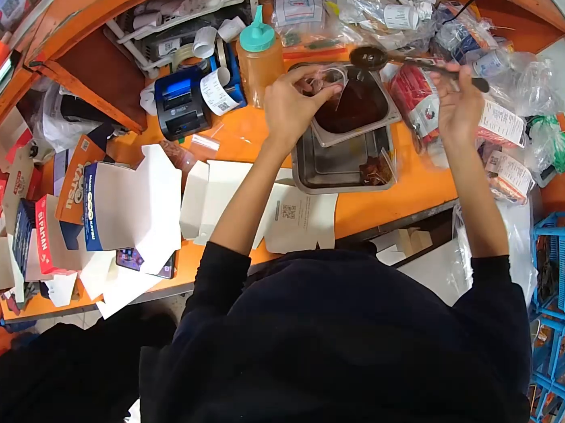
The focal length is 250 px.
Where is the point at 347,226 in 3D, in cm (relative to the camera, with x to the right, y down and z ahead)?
(13.0, 3.1, 48.9)

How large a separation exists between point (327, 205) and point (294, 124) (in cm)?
22.1

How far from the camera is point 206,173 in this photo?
0.519 meters

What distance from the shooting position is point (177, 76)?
1.507 feet

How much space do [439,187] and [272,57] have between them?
1.548 feet

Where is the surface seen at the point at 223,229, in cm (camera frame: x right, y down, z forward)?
(-8.3, 2.5, 34.0)

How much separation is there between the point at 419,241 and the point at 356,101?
745 millimetres

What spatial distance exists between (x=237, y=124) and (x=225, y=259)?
0.333 m

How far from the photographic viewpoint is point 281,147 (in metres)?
0.341

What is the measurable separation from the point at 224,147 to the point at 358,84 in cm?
32.2

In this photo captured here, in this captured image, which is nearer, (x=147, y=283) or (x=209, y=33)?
(x=209, y=33)

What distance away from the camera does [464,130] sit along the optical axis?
25.3cm

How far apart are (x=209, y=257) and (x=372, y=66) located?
374mm

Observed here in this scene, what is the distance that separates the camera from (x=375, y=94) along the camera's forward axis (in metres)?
0.451

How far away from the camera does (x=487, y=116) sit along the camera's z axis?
31.0 centimetres

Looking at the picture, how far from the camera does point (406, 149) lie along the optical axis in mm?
513

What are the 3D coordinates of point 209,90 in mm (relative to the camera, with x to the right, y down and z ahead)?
(-158, -250, 458)

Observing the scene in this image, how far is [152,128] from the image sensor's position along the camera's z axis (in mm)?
541

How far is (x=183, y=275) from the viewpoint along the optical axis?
505 mm
